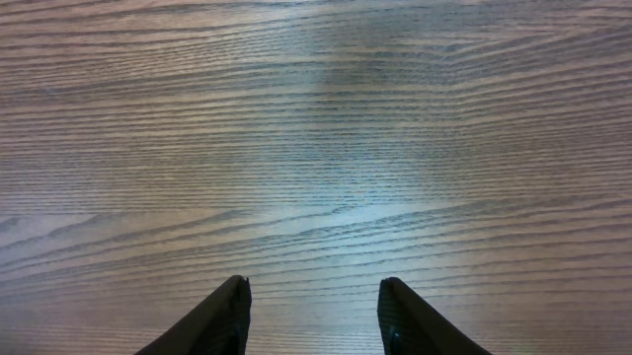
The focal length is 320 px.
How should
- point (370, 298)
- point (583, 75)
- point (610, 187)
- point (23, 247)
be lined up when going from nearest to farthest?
1. point (583, 75)
2. point (610, 187)
3. point (370, 298)
4. point (23, 247)

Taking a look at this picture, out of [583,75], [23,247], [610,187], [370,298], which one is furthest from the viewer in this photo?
[23,247]

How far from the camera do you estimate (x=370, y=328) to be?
25.1cm

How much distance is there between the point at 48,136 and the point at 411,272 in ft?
0.855

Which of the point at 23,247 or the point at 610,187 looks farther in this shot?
the point at 23,247

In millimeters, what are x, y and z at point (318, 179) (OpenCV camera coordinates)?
(3, 2, 200)

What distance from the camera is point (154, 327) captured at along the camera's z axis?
0.926 feet

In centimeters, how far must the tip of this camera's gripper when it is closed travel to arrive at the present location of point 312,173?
11.0

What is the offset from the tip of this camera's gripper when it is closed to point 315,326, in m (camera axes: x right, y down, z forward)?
(0.002, 0.087, 0.163)

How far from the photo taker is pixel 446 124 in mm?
176

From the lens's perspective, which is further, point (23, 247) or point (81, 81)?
point (23, 247)

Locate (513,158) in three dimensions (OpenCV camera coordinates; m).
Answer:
(0.113, -0.010, 0.179)

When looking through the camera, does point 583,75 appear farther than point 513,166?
No

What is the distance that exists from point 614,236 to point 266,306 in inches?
9.36

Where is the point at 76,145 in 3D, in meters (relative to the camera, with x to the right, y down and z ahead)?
(-0.156, -0.020, 0.210)

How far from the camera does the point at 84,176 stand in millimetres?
220

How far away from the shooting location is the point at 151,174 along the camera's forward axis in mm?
213

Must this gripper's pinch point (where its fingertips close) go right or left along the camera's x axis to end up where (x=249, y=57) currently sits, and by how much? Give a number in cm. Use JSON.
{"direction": "left", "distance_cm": 3.4}

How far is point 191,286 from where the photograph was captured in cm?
25.4

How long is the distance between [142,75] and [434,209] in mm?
192

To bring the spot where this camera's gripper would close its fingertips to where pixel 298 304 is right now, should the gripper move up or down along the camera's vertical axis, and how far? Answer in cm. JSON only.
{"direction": "down", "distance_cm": 6.5}

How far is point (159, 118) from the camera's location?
0.194 m

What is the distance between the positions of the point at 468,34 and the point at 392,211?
10.7 cm

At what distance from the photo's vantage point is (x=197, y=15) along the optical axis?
16.7cm

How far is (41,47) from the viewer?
18.4cm

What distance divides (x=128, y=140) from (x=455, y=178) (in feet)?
0.669

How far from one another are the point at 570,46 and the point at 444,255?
0.444 ft
